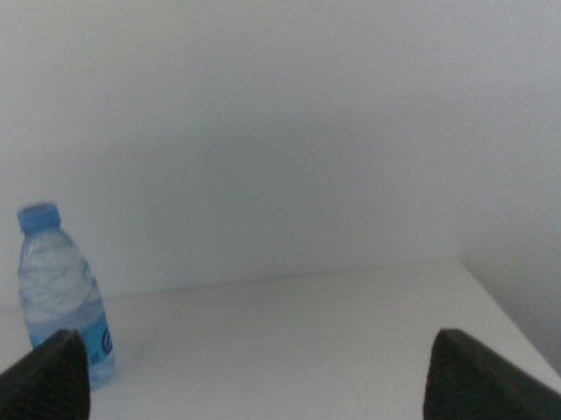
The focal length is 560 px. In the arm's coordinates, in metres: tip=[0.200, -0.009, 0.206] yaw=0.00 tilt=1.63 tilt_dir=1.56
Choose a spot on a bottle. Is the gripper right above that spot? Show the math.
Bottle: pixel (62, 297)
Going straight down, the gripper lands: below the picture
Offset right in the picture ≈ -0.161 m
Offset up in the picture ≈ 0.321 m
Picture right, in the arm's axes = (cos(yaw), sin(yaw)) = (cos(0.00), sin(0.00)) = (1.000, 0.000)
Picture up, in the arm's axes = (-sin(yaw), cos(yaw)) = (0.000, 1.000)
Move = offset right × picture right + offset up × picture up = -0.161 × (1.000, 0.000) + 0.321 × (0.000, 1.000) = (-0.161, 0.321) m
New position = tip + move = (0.200, -0.009) + (-0.161, 0.321) = (0.039, 0.312) m
Length of the move = √((-0.161)² + 0.321²) = 0.359 m
Lined up (within 0.02 m)? 0.359 ≥ 0.02, so no
